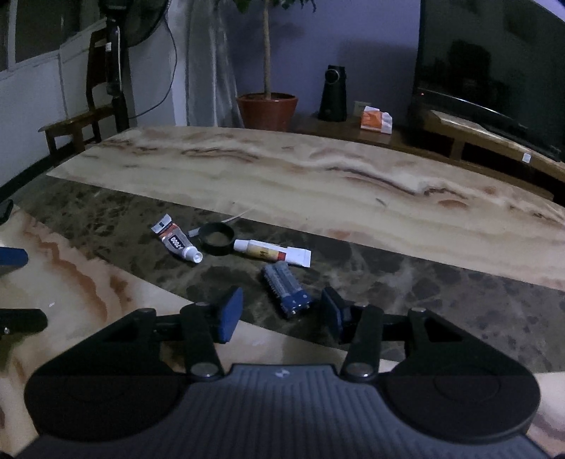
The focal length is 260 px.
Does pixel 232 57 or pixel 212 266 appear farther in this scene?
pixel 232 57

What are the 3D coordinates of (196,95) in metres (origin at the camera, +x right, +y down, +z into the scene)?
(-0.393, -0.615, 1.048)

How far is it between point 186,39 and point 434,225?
123.9 cm

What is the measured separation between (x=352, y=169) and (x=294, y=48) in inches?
45.31

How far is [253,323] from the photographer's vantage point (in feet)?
0.516

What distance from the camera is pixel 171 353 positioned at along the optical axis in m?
0.129

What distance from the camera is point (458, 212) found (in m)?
0.270

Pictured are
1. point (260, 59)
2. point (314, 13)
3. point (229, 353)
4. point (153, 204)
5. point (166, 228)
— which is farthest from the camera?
point (260, 59)

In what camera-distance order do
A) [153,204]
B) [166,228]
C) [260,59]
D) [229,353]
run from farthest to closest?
[260,59] → [153,204] → [166,228] → [229,353]

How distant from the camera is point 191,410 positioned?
0.042 m

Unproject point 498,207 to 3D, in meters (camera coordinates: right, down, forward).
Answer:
(0.310, -0.032, 0.285)

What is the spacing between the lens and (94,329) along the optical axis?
14.0 cm

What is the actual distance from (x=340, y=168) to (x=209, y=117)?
36.84 inches

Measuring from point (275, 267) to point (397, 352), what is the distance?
101mm

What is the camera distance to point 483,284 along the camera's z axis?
177mm

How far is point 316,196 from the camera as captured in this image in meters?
0.285

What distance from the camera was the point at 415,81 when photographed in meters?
0.812

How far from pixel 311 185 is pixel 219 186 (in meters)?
0.107

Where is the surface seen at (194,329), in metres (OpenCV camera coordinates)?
(-0.029, 0.032, 0.078)

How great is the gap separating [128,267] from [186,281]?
0.193ft

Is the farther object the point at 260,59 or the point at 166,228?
the point at 260,59

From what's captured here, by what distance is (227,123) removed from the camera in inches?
44.82

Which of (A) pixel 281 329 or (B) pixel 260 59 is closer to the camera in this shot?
(A) pixel 281 329
